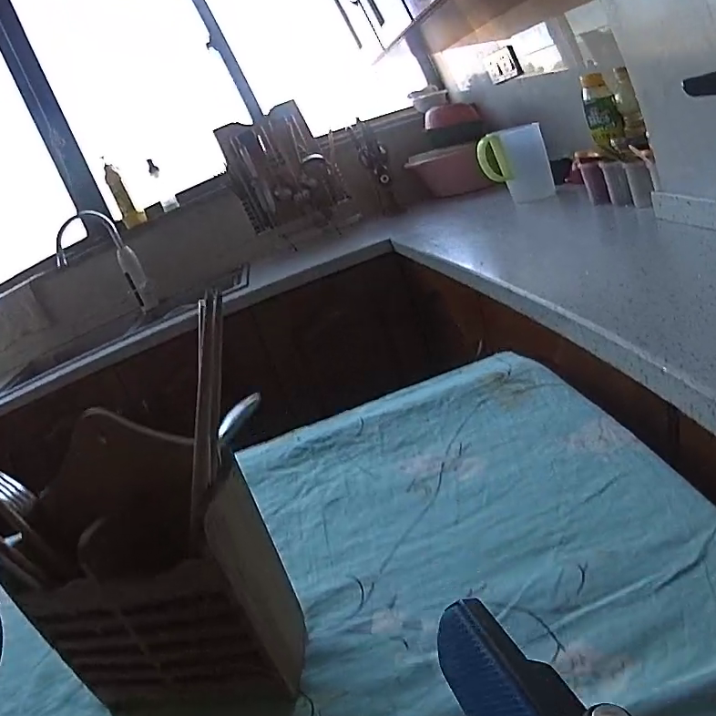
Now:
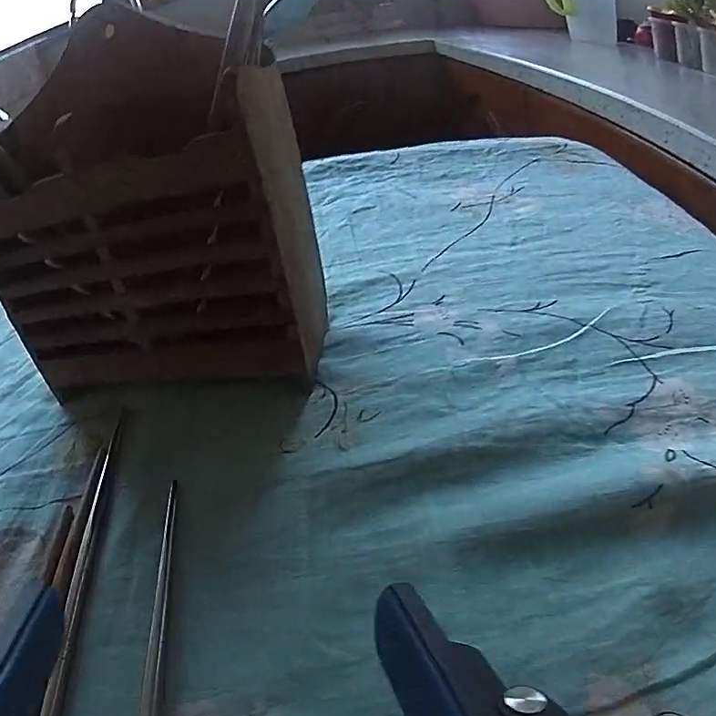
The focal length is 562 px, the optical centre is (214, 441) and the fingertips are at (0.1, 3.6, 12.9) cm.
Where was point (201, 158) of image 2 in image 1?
[189, 575]
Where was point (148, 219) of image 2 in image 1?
[157, 612]
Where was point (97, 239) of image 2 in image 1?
[123, 621]
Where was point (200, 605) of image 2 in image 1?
out of view
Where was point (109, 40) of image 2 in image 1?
[105, 446]
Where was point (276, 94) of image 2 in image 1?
[238, 506]
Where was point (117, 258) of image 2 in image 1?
[139, 632]
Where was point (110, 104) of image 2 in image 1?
[113, 498]
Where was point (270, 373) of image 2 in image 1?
[264, 693]
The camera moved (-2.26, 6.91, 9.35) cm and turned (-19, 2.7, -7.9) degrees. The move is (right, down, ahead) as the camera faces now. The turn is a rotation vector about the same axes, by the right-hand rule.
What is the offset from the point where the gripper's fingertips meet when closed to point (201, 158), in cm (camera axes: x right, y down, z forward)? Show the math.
In image 1: (189, 575)
Lens distortion: too large to triangulate
Depth by eye ~ 17.1 cm
Right of the camera ~ -0.4 cm
Down from the camera ~ -9.5 cm
From the fingertips = (right, down, depth) - fingertips = (-0.4, -9.5, 17.1) - (0.1, 3.6, 12.9) = (-0.5, -13.1, 4.2) cm
Between the fingers? no
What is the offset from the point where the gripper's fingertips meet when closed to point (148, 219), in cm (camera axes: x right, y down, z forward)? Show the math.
In image 1: (157, 612)
Lens distortion: too large to triangulate
Depth by eye ~ 19.4 cm
Right of the camera ~ -2.4 cm
Down from the camera ~ -8.2 cm
From the fingertips = (right, down, depth) - fingertips = (-2.4, -8.2, 19.4) - (0.1, 3.6, 12.9) = (-2.5, -11.8, 6.5) cm
Between the fingers? no
